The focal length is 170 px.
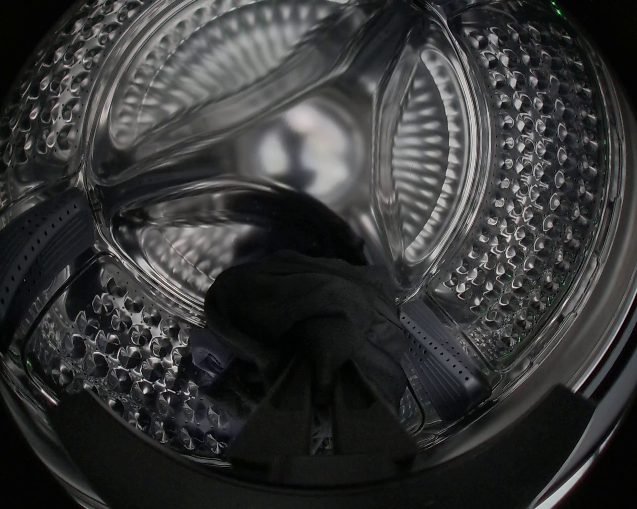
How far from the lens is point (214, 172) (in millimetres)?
116

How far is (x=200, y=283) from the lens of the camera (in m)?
0.19

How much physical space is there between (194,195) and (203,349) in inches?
5.54

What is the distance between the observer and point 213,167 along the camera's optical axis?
11.4 cm

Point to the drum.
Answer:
(531,199)

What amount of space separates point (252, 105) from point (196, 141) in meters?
0.05

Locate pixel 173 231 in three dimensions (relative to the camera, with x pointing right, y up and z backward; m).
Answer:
(-0.147, 0.023, -0.142)

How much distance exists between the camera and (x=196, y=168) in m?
0.11

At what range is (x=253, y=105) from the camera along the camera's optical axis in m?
0.09

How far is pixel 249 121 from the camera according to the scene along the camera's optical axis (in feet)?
0.32

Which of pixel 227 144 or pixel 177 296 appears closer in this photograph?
pixel 227 144

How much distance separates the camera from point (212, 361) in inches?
5.56

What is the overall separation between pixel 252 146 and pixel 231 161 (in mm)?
20

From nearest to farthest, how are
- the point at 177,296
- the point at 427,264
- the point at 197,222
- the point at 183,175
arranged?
the point at 183,175 < the point at 197,222 < the point at 177,296 < the point at 427,264

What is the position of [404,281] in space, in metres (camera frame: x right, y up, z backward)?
(0.128, -0.040, -0.237)

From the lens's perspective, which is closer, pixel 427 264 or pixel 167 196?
pixel 167 196

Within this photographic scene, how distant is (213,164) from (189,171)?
0.077 feet

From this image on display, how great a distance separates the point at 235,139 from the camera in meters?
0.10
